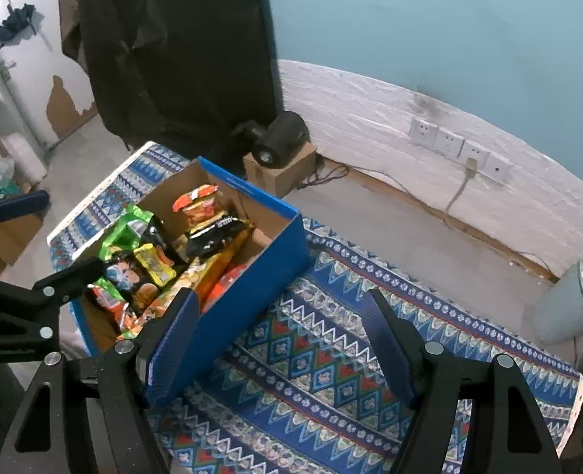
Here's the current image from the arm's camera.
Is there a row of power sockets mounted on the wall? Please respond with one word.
Yes

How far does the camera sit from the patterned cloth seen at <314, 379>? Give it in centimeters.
31.6 cm

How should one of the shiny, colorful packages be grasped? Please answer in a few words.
Gently, without crushing its contents.

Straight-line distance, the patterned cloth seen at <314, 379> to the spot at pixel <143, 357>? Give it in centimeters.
29.9 cm

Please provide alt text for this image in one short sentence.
Black gripper jaws extend over a patterned cloth beside an open box of colorful packages.

